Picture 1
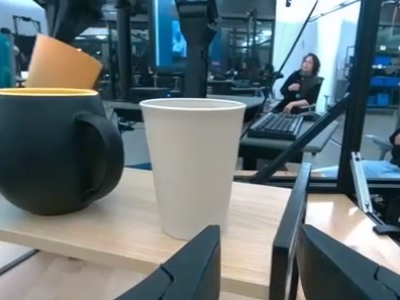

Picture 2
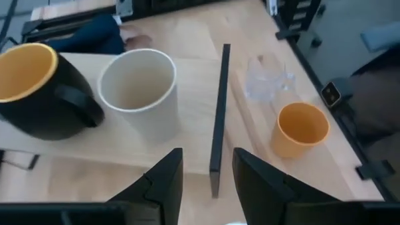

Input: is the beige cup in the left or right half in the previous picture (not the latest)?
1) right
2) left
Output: 2) left
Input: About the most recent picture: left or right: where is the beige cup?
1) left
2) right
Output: 2) right
